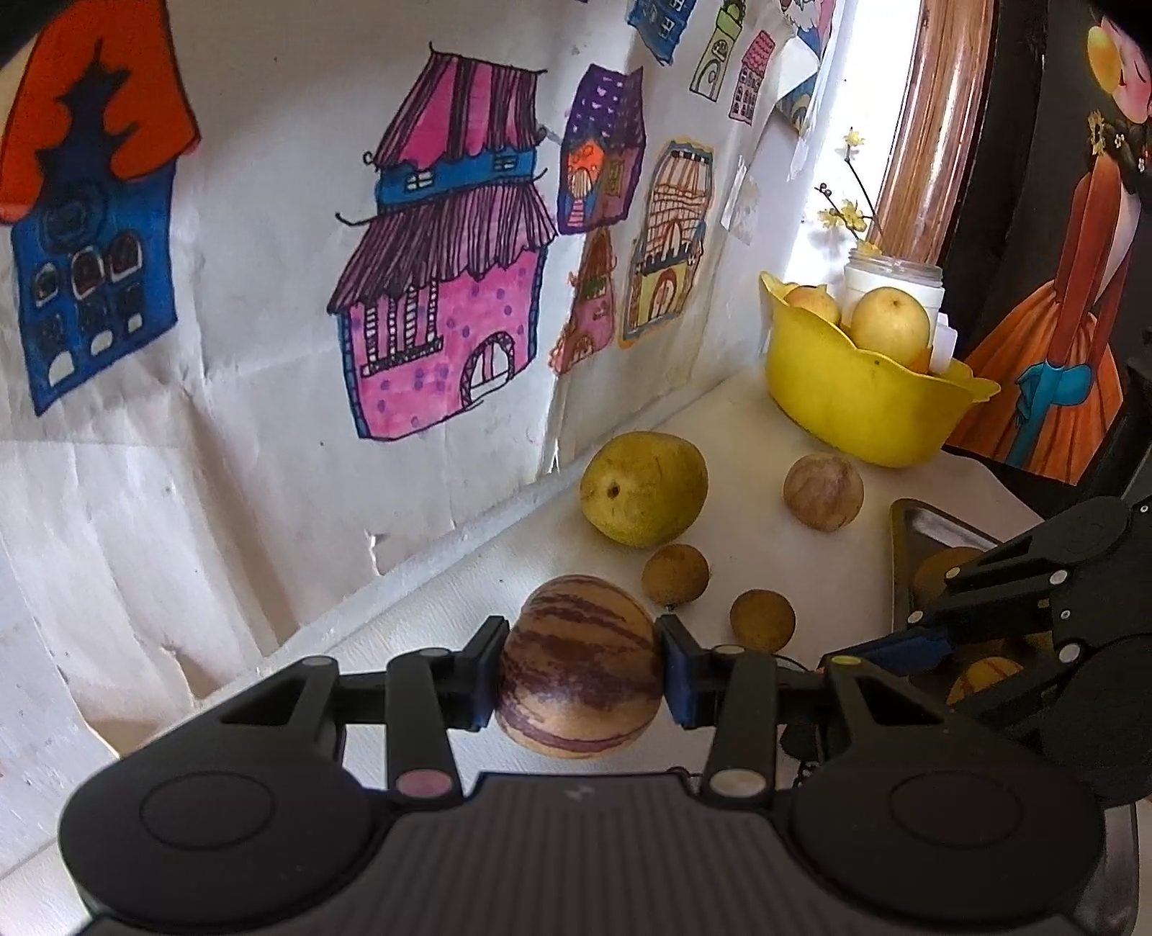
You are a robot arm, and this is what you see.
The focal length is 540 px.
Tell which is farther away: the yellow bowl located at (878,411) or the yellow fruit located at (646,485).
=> the yellow bowl
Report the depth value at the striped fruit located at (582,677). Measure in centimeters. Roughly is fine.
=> 12 cm
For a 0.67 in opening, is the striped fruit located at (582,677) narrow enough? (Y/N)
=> N
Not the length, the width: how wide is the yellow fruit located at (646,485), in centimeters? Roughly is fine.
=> 6 cm
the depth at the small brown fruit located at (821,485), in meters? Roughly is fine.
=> 0.29 m
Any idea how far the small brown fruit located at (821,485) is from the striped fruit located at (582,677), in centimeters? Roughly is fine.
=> 23 cm
